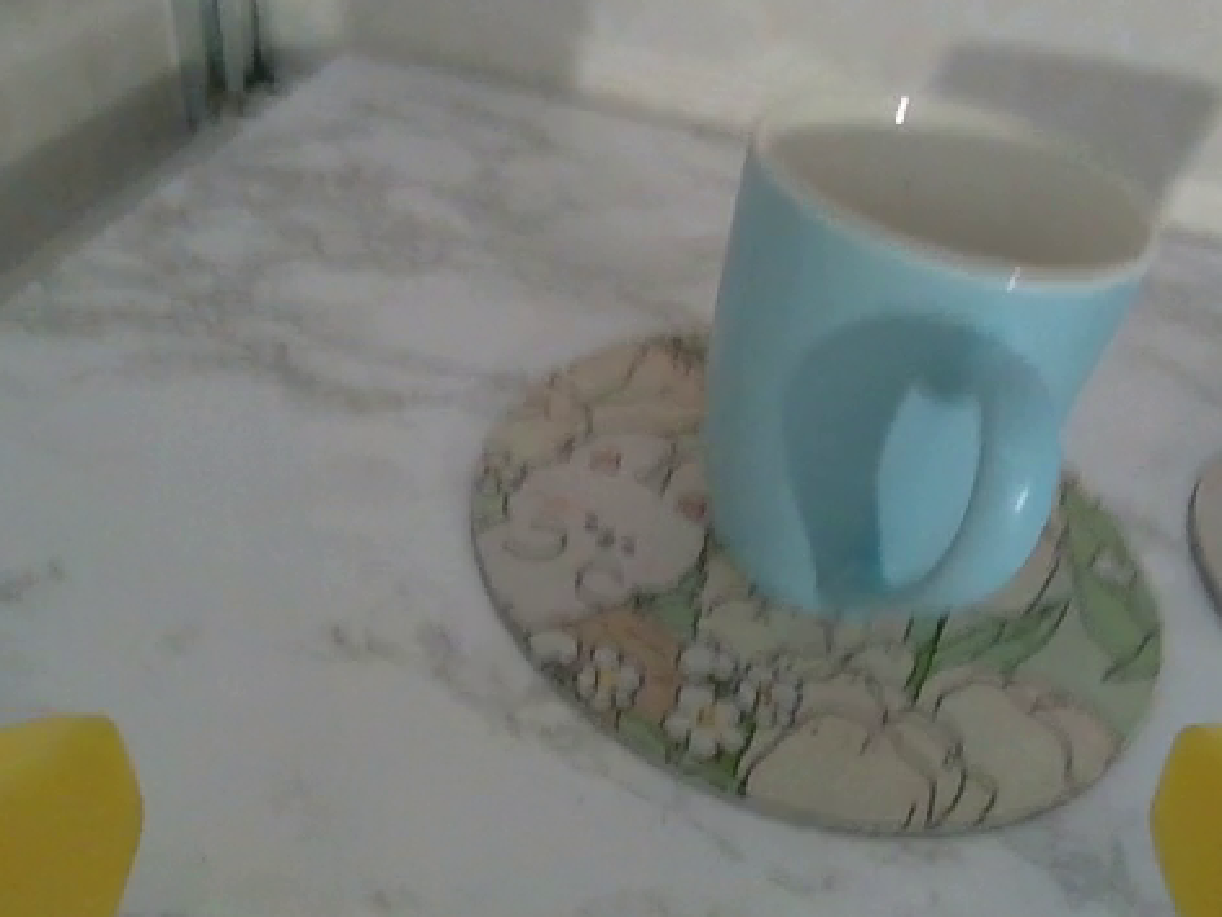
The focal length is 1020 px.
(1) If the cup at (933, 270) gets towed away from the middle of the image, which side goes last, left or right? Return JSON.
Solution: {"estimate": "left"}
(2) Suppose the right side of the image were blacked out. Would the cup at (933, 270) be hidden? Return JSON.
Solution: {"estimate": "yes"}
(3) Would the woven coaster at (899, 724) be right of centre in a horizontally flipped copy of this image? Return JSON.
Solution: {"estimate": "no"}
